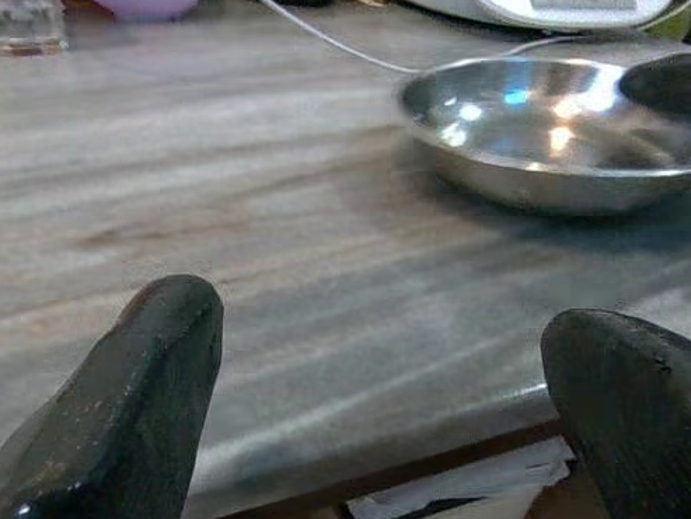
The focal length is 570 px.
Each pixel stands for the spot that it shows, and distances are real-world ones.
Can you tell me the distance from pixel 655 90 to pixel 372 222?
0.537 ft

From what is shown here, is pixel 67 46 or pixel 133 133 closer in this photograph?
pixel 133 133

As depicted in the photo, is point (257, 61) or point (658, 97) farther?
point (257, 61)

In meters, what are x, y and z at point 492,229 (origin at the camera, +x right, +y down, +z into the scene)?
(0.062, -0.013, 0.240)

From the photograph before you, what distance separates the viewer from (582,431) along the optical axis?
9.0 cm

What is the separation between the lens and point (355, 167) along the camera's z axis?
0.939 ft

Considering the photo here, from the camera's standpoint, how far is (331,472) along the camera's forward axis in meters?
0.15

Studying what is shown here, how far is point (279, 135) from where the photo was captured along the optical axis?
1.046 ft

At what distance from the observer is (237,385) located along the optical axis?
161 mm

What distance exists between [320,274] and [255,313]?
3.1 centimetres

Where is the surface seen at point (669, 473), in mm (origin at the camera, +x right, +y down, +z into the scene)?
(39, 26, 68)

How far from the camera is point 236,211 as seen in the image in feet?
0.80

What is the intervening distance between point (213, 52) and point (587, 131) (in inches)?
11.88

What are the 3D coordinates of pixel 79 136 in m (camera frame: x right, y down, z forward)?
(-0.142, -0.065, 0.308)

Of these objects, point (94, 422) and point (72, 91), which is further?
point (72, 91)

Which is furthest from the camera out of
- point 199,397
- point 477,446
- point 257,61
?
point 257,61

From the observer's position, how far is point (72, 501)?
0.05 meters

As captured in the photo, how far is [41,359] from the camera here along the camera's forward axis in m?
0.17

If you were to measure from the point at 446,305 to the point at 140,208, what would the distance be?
13.5cm

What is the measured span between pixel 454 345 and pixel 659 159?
0.577ft

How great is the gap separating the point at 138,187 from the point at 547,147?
0.678ft

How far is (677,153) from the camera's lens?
0.908 ft

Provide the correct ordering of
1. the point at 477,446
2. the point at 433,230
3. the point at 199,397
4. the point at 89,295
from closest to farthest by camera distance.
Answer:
the point at 199,397 < the point at 477,446 < the point at 89,295 < the point at 433,230
